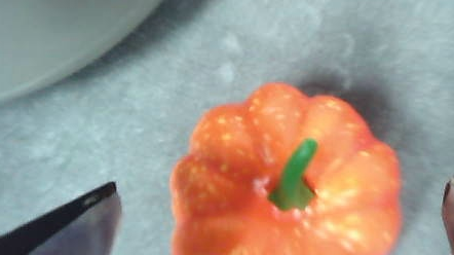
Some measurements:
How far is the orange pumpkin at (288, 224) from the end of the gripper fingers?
17 mm.
